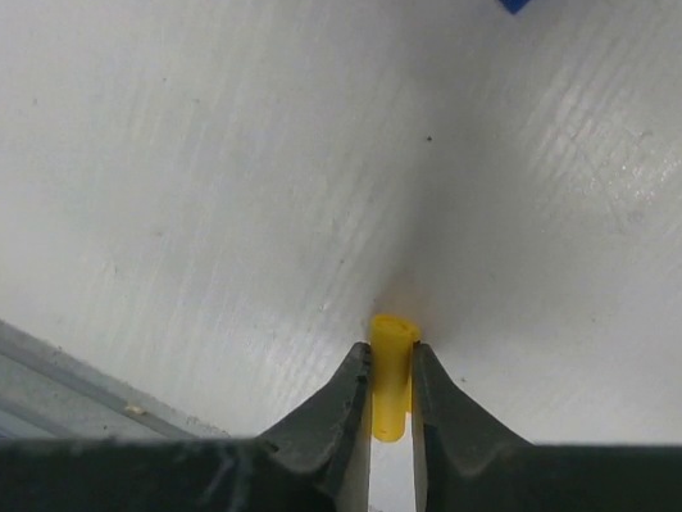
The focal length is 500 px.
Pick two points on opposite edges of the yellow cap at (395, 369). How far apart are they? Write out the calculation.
Physical span ≈ 3.9 cm
Endpoints: (395, 317), (395, 440)
Span in the image = 440 − 317 = 123 px
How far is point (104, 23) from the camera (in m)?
0.13
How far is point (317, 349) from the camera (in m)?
0.16
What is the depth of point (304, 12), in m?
0.12
